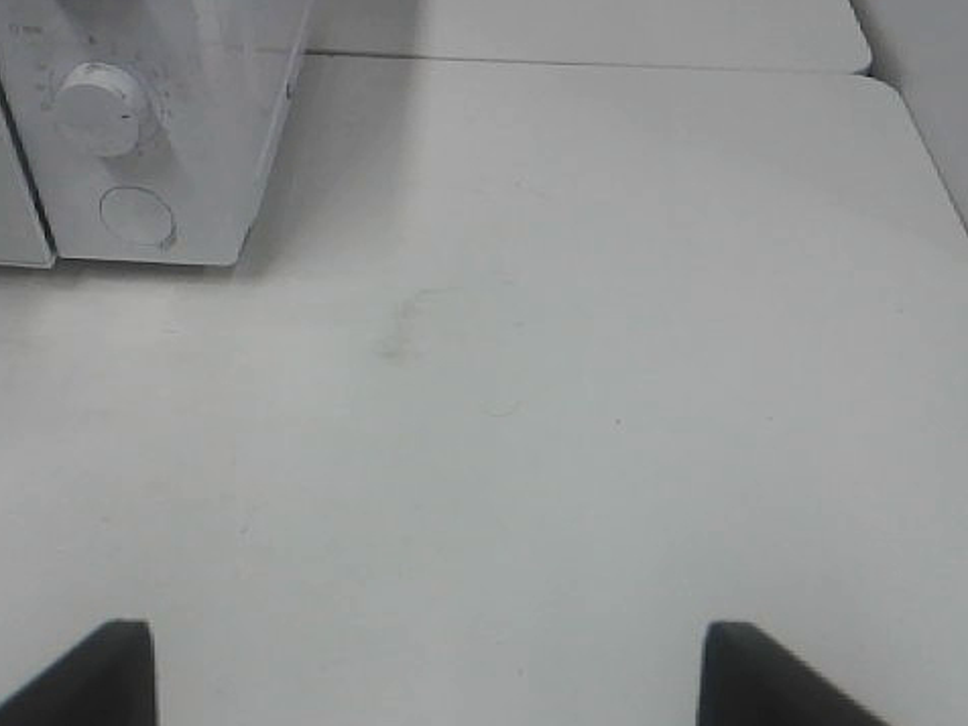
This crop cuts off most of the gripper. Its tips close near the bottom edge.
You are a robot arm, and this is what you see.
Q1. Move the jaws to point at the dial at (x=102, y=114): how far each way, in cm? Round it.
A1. 13 to the left, then 4 up

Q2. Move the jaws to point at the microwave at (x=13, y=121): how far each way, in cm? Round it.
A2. 18 to the left, then 4 up

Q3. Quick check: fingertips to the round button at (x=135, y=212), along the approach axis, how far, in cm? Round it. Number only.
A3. 41

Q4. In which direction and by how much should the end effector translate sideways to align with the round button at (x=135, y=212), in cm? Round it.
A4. 14 to the left

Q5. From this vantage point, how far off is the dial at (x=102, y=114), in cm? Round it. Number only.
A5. 44

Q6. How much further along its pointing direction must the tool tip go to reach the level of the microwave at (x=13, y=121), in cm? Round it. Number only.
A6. 39

